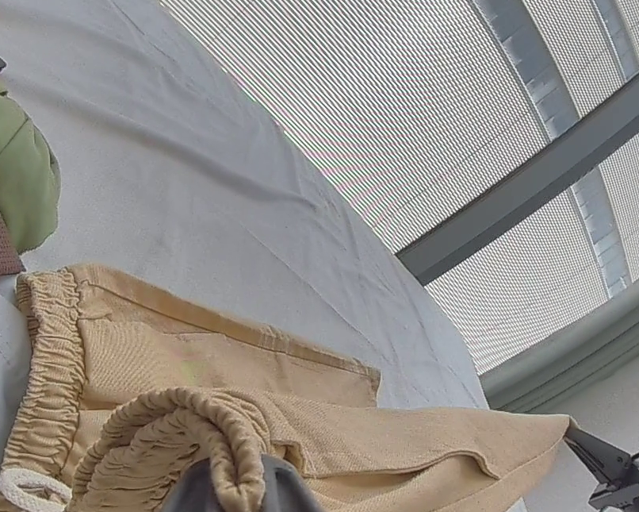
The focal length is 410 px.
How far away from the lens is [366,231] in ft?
3.966

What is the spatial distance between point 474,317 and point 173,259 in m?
1.559

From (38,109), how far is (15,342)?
0.240 metres

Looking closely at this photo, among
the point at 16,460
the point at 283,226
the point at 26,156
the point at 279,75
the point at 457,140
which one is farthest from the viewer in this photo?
the point at 457,140

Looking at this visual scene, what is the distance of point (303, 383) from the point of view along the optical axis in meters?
0.411

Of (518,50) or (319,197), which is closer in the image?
(319,197)

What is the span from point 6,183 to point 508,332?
1.891 metres

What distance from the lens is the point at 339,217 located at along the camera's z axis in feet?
3.272

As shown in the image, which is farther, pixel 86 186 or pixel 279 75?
pixel 279 75

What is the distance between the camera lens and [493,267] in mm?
1561

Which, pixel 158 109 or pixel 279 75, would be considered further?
pixel 279 75

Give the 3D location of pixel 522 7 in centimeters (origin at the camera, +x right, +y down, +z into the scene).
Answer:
(65.4, -74.6, 112.1)

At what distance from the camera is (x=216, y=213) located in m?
0.470

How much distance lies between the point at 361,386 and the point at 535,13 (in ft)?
4.177

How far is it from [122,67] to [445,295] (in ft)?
4.623

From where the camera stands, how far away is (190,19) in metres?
0.995

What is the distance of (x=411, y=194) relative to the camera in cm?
142.9

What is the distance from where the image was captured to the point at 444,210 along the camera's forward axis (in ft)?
4.883

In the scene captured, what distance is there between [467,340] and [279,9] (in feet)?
4.766

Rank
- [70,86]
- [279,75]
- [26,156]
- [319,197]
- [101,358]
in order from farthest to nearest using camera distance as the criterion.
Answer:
[279,75]
[319,197]
[70,86]
[26,156]
[101,358]

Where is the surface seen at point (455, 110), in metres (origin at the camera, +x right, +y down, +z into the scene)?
(0.445, -0.456, 1.278)

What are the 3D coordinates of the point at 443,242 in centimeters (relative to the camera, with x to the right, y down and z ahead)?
(45.4, -4.8, 151.2)

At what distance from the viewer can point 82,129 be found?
33.3 cm
